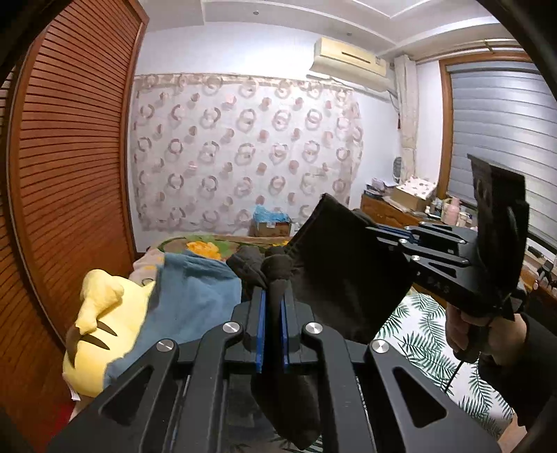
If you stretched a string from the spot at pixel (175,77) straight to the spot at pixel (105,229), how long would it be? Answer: 1.55 m
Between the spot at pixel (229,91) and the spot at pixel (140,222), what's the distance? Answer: 1.45 m
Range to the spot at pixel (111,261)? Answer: 0.71 m
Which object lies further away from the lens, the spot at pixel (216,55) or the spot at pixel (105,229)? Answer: the spot at pixel (216,55)
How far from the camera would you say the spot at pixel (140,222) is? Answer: 1.76 m
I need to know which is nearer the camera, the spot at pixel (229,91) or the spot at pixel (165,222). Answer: the spot at pixel (229,91)
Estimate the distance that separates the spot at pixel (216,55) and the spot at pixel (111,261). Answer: 1.85 m
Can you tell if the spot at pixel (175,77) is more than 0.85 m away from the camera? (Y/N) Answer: Y
